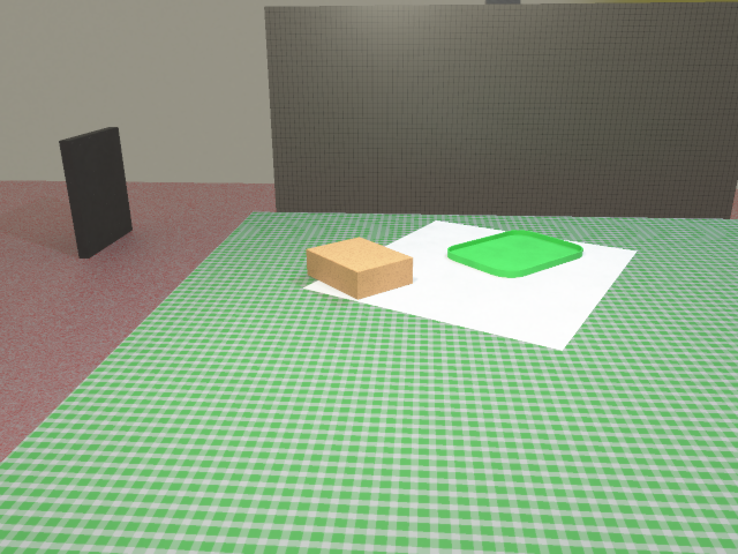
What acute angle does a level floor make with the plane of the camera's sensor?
70 deg

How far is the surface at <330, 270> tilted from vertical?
0 deg

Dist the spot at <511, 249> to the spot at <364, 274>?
313 millimetres

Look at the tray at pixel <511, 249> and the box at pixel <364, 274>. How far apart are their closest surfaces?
117 millimetres

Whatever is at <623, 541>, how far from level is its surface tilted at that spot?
0 deg

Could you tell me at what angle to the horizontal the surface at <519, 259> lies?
0 deg

